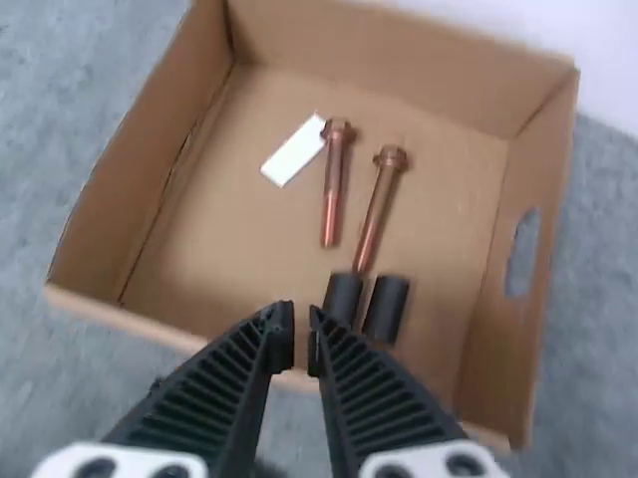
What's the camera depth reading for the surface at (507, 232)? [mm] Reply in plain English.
It's roughly 240 mm from the lens.
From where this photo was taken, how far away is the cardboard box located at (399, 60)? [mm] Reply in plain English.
It's 246 mm away.
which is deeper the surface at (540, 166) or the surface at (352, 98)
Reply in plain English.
The surface at (352, 98) is the farther one.
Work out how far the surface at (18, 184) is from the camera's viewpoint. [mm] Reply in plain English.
Maybe 248 mm.
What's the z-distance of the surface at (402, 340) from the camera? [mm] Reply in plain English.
Approximately 237 mm.
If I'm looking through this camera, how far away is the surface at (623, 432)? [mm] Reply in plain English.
I'd estimate 233 mm.
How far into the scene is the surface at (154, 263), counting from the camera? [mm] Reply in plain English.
239 mm or so.
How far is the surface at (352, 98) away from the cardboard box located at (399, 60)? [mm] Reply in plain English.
I get 42 mm.
